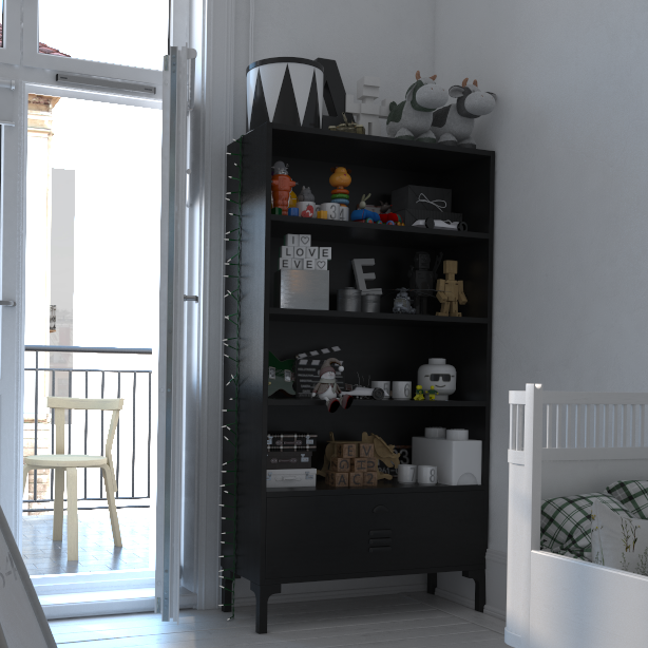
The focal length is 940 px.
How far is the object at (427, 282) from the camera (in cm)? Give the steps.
Edge pixels: (429, 253), (416, 313)
True size ≈ 23.1 cm
Size in the image = √((429 - 416)² + (313 - 253)²) = 61 px
Depth = focal length × true size / size in the image = 940 × 23.1 / 61 = 356.0 cm
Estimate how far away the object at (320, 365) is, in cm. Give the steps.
Edge pixels: (311, 350), (311, 396)
True size ≈ 16.8 cm
Size in the image = 396 - 350 = 46 px
Depth = focal length × true size / size in the image = 940 × 16.8 / 46 = 343.3 cm
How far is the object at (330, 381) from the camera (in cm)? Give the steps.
Edge pixels: (328, 358), (345, 408)
True size ≈ 17.8 cm
Size in the image = √((345 - 328)² + (408 - 358)²) = 53 px
Depth = focal length × true size / size in the image = 940 × 17.8 / 53 = 315.7 cm
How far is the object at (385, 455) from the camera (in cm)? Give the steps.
Edge pixels: (325, 450), (406, 456)
True size ≈ 29.8 cm
Size in the image = √((406 - 325)² + (456 - 450)²) = 81 px
Depth = focal length × true size / size in the image = 940 × 29.8 / 81 = 345.8 cm
